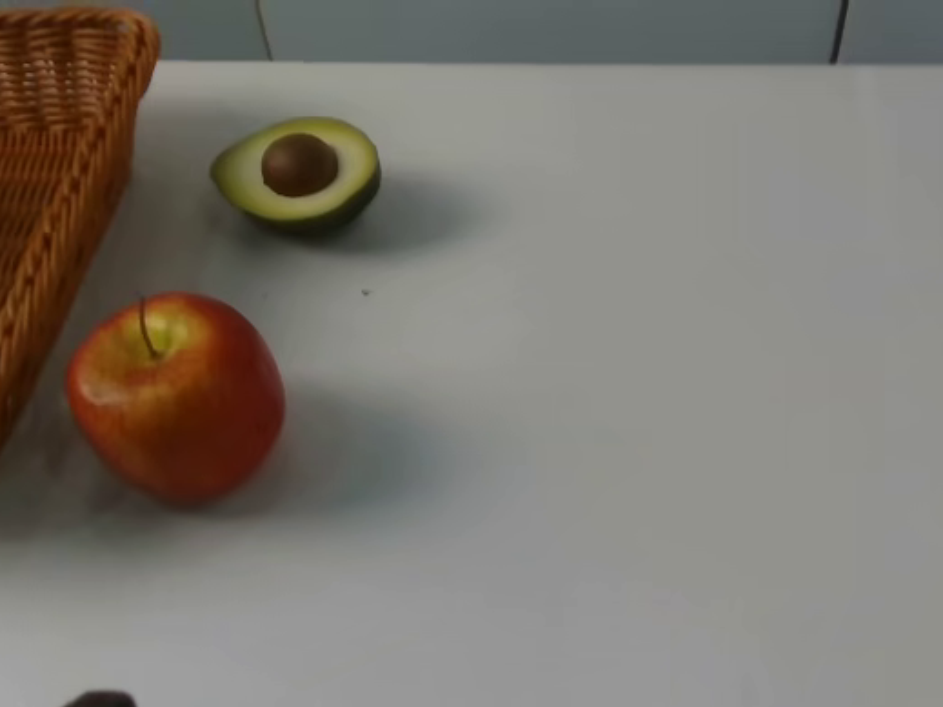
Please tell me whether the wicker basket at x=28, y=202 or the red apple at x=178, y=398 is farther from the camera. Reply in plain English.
The wicker basket is more distant.
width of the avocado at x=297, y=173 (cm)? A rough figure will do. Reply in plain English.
8cm or so.
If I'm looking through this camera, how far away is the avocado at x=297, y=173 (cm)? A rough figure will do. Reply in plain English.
About 53cm.
